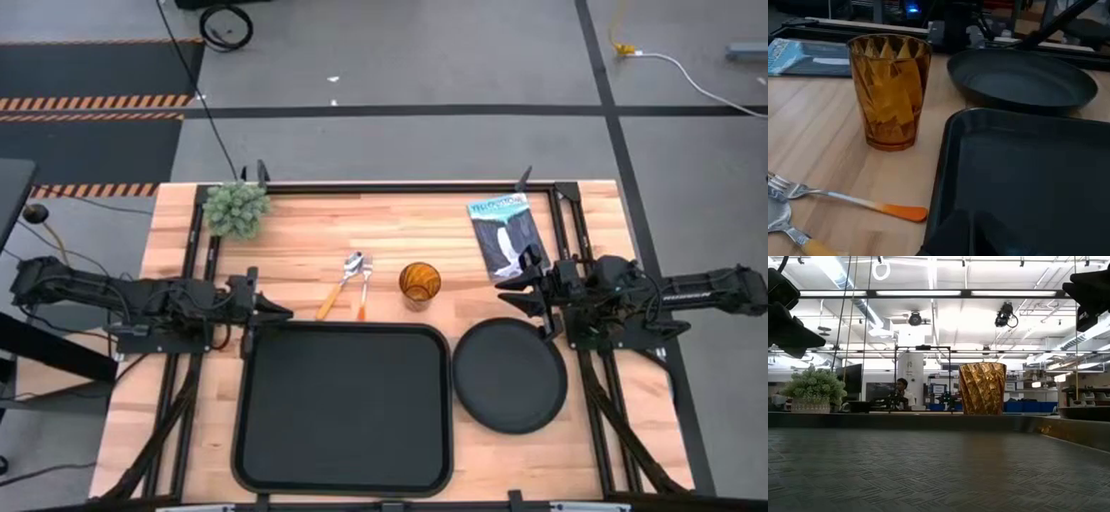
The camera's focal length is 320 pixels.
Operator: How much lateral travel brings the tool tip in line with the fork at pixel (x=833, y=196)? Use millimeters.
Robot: That's 118 mm to the left.
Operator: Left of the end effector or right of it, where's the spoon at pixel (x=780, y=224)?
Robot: Left.
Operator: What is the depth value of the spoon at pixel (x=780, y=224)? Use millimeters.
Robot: 262 mm, roughly.
